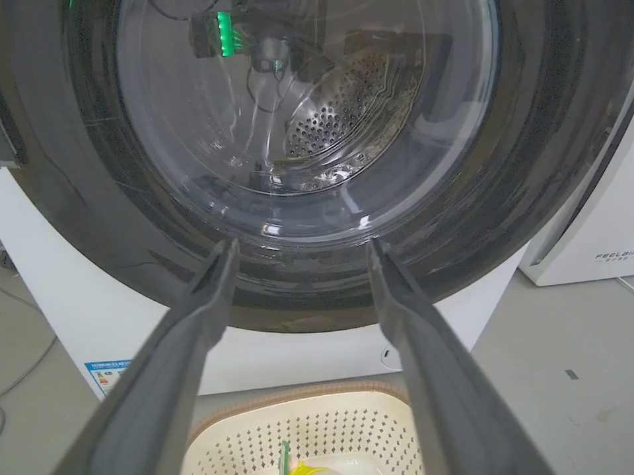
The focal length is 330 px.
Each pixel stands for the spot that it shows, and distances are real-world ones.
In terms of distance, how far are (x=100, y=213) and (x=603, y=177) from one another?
816 millimetres

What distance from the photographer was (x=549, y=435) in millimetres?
512

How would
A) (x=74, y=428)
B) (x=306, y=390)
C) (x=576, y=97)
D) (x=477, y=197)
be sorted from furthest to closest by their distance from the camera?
(x=74, y=428)
(x=306, y=390)
(x=477, y=197)
(x=576, y=97)

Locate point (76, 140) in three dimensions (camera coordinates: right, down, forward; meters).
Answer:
(-0.187, -0.075, 0.239)

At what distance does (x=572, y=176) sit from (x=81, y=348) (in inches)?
22.71

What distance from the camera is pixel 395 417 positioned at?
0.41 m

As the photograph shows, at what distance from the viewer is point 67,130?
23.3cm

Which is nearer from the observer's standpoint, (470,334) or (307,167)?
(307,167)

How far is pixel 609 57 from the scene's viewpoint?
227 millimetres

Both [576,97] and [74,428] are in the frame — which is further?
[74,428]

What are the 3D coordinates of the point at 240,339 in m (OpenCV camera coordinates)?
(-0.105, 0.138, 0.437)

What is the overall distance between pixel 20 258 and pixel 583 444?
811mm

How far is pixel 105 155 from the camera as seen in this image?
10.02 inches

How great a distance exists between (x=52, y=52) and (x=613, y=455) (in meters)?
0.84

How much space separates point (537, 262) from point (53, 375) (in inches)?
40.70

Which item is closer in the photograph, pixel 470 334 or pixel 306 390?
pixel 306 390

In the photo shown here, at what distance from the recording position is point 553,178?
28.3cm

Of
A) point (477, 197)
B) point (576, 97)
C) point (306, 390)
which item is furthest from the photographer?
point (306, 390)

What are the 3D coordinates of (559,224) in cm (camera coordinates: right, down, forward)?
(53.0, -2.8, 70.5)

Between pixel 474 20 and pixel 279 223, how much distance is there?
0.26 m

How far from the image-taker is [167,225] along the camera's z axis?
29.6cm

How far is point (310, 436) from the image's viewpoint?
1.433ft

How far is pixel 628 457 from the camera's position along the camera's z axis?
48.3 cm
